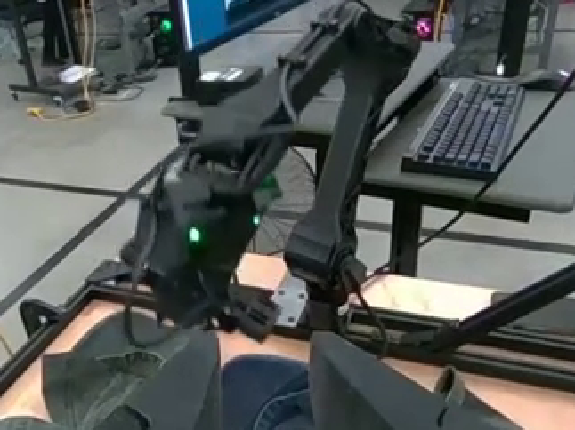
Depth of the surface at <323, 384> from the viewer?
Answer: 0.096 m
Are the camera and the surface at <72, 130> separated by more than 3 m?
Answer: yep
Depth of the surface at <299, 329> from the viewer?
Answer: 0.783 m
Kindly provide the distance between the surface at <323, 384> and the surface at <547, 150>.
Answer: 1.146 m
